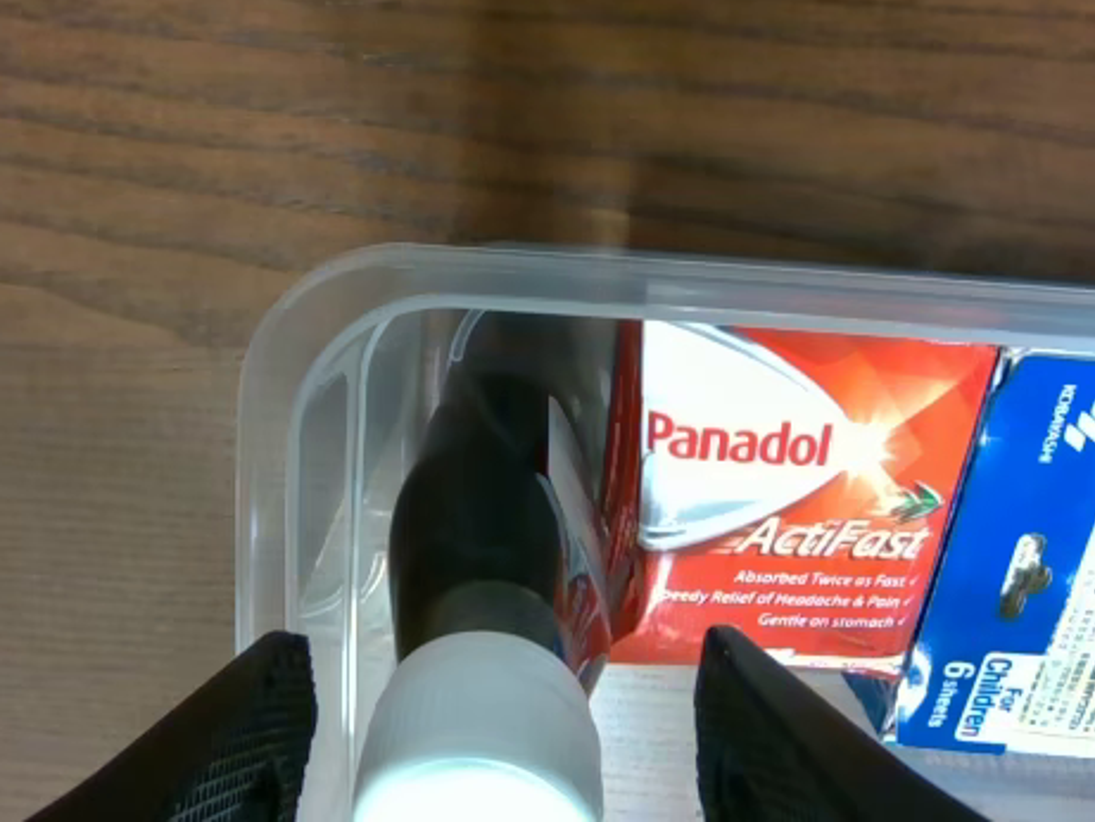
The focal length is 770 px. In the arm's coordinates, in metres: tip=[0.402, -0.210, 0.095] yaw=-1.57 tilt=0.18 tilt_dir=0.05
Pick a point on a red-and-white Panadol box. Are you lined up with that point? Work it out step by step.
Red-and-white Panadol box: pixel (792, 440)
Spot straight below the gripper: (475, 667)
Error right in the image ≈ 0.060 m
Error up in the image ≈ 0.009 m
Image right, in the arm's axes = (cos(yaw), sin(yaw)) = (cos(-1.57), sin(-1.57)) = (0.001, -1.000)
Image up, in the arm's axes = (-sin(yaw), cos(yaw)) = (1.000, 0.001)
Move = error right × image right + error up × image up = 0.060 × (0.001, -1.000) + 0.009 × (1.000, 0.001) = (0.009, -0.060) m
New position = tip + move = (0.402, -0.210) + (0.009, -0.060) = (0.411, -0.270) m
Length of the move = √(0.009² + (-0.060)²) = 0.061 m
Lined up (within 0.02 m)? 0.061 ≥ 0.02, so no
